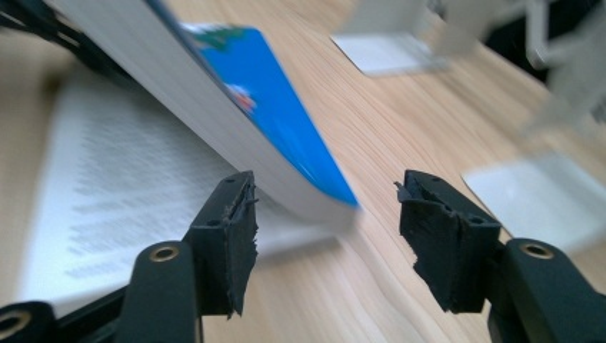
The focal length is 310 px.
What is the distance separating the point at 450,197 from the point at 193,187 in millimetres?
174

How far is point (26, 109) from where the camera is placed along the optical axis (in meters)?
0.24

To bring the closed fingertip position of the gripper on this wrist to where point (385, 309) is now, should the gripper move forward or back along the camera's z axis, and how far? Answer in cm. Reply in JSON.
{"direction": "forward", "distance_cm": 6.8}

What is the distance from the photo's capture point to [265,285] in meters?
0.18

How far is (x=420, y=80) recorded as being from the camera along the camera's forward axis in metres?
0.36

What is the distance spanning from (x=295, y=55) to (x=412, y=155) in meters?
0.18

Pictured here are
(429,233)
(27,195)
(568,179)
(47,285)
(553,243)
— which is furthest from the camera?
(568,179)

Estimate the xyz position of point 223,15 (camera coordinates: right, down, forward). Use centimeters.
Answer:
(-10.1, -20.0, 39.5)

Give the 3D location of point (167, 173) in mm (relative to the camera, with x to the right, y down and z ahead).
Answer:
(-94, 2, 218)

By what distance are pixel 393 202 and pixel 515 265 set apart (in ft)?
0.57

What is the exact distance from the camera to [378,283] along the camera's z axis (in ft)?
0.62

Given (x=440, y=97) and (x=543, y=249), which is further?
(x=440, y=97)

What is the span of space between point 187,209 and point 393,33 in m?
0.37

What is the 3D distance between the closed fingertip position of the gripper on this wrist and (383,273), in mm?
109

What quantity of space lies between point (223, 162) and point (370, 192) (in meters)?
0.11

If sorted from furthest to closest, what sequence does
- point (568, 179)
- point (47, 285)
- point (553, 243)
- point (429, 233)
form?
point (568, 179) → point (553, 243) → point (47, 285) → point (429, 233)

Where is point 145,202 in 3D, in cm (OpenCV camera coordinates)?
(-10.2, 2.0, 20.0)

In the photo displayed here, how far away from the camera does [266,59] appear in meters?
0.28

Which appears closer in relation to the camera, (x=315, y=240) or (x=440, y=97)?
(x=315, y=240)

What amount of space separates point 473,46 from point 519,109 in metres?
0.09

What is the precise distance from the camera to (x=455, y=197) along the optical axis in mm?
82

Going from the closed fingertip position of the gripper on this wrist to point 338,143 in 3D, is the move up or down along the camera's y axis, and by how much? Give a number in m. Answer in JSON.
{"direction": "up", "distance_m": 0.030}

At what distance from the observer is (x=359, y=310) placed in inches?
6.99

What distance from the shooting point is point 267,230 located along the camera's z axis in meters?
0.20

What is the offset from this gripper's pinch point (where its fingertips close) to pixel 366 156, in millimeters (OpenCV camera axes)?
(45, -19, 150)

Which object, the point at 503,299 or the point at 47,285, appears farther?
the point at 47,285

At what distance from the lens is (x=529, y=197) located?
0.26 meters
